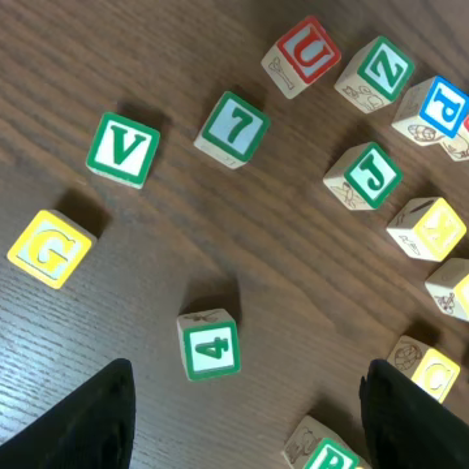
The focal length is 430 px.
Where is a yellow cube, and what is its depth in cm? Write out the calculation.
Location: (47, 253)
Edges: (31, 273), (71, 220)
Apparent size = √((71 − 31)² + (273 − 220)²) = 66 px
Real size ≈ 3.2 cm
Distance from the camera = focal length × real size ÷ apparent size = 430 × 3.2 ÷ 66 = 20.8 cm
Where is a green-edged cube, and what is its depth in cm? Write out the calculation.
Location: (125, 145)
Edges: (94, 139), (151, 160)
Apparent size = √((151 − 94)² + (160 − 139)²) = 61 px
Real size ≈ 3.0 cm
Distance from the camera = focal length × real size ÷ apparent size = 430 × 3.0 ÷ 61 = 21.1 cm
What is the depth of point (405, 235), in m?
0.27
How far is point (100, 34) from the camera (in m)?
0.24
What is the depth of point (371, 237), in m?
0.29
